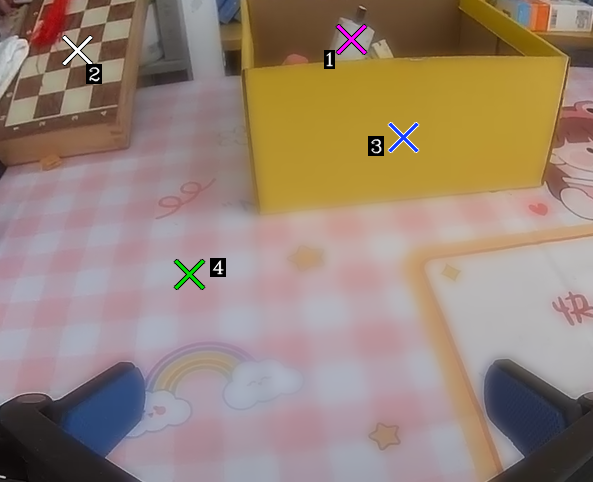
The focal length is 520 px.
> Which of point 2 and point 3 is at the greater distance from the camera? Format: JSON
{"value": "point 2"}
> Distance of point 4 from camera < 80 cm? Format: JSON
{"value": true}
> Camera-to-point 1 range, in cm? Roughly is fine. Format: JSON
{"value_cm": 40}
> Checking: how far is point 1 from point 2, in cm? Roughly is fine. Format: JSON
{"value_cm": 30}
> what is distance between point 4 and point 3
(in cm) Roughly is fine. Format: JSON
{"value_cm": 18}
